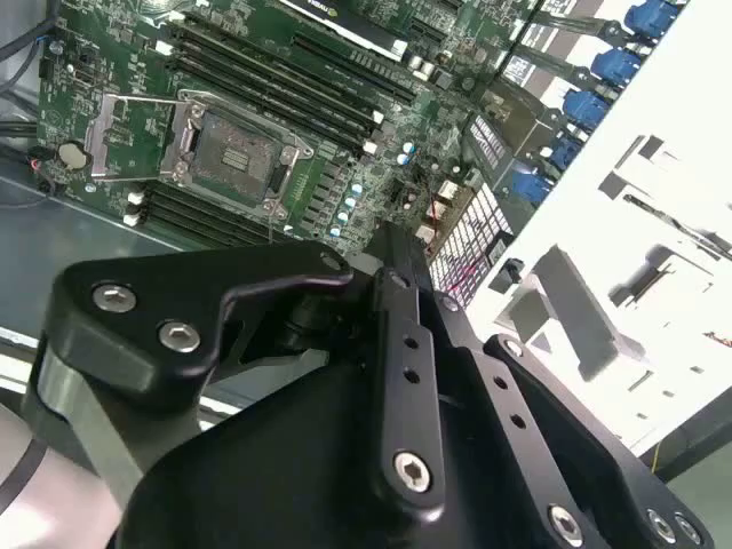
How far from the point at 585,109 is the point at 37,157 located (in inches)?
14.42

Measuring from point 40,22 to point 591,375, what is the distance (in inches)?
16.22

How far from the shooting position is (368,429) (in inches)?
2.77

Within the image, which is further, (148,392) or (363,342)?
(363,342)

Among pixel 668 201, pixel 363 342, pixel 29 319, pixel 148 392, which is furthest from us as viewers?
pixel 668 201

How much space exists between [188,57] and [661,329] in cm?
46.4

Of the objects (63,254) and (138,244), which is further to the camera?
(138,244)

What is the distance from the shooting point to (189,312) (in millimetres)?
78

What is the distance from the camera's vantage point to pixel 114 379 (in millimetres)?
69

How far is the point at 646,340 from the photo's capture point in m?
0.437

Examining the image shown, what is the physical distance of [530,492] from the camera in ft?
0.222

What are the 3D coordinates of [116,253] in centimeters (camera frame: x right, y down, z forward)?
(-18.9, -1.4, 34.3)

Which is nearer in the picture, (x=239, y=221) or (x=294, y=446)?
(x=294, y=446)

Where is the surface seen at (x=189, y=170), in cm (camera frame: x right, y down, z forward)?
(-13.4, -7.7, 34.6)

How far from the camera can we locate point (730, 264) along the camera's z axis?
38.6 cm

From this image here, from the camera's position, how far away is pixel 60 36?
30.2 cm

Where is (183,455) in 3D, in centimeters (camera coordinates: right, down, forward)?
(-2.4, 2.5, 6.0)

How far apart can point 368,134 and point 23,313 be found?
0.794 feet

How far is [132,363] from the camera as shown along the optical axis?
2.62 inches

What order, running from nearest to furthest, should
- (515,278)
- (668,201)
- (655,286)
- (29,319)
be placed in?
(515,278), (29,319), (668,201), (655,286)

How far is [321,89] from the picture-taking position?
1.033 feet

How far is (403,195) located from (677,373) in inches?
14.13
